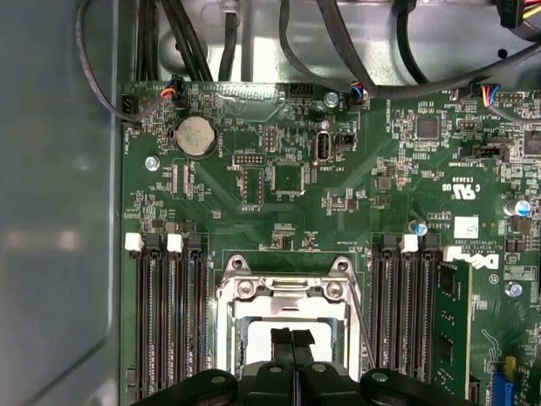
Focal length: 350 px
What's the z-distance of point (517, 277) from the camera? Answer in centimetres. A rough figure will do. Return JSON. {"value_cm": 18}
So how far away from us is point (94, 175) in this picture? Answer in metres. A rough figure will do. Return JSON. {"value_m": 0.16}
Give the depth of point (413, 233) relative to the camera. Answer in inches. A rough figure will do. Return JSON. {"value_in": 7}
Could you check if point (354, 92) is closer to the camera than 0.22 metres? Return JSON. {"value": true}
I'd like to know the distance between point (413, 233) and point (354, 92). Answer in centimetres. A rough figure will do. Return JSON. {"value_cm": 8}
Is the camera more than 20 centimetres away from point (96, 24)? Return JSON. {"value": false}
